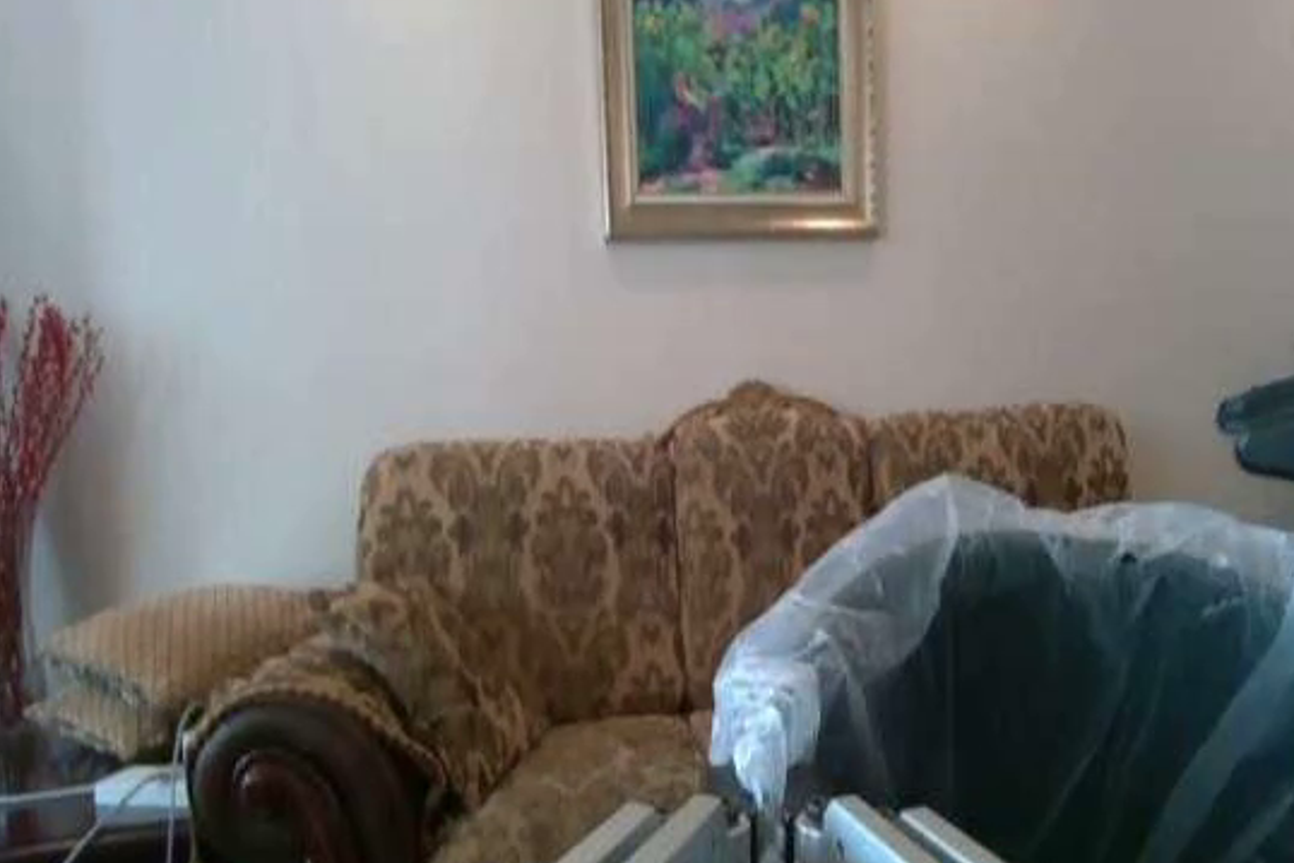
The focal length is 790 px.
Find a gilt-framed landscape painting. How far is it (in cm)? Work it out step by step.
Pixel: (742, 92)
Opposite edges: (604, 90), (874, 90)
Apparent size = 874 − 604 = 270 px
Real size ≈ 78.6 cm
Depth = focal length × real size ÷ apparent size = 790 × 78.6 ÷ 270 = 230.0 cm
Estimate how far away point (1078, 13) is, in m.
2.465
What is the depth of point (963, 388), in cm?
241.6
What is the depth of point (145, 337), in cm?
197.4
